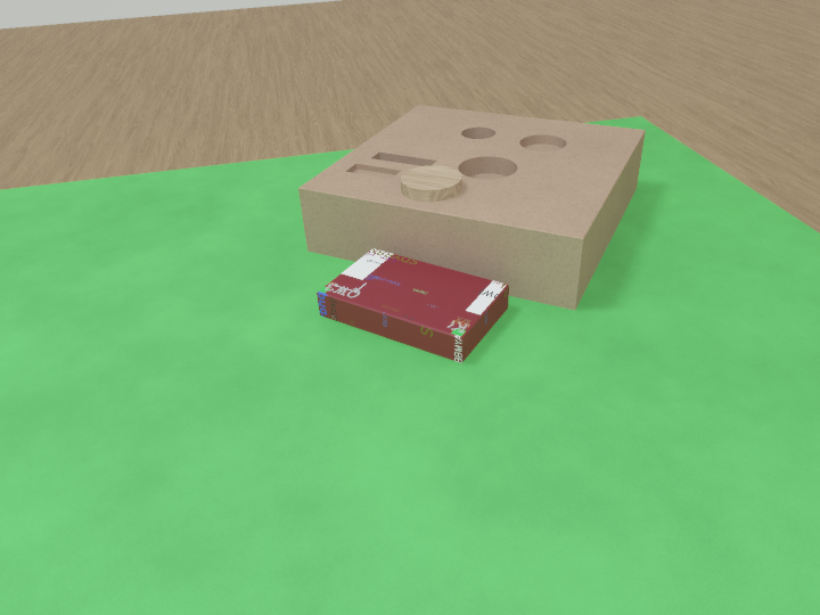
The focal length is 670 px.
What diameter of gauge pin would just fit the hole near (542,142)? Roughly 0.030m
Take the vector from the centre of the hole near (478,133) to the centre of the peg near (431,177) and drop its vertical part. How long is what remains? Roughly 0.095m
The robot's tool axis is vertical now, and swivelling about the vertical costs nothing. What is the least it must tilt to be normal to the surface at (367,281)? Roughly 0 degrees
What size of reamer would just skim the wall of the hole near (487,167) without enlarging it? Roughly 0.036m
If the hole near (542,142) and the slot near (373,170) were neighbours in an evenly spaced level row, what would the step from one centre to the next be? Roughly 0.115m
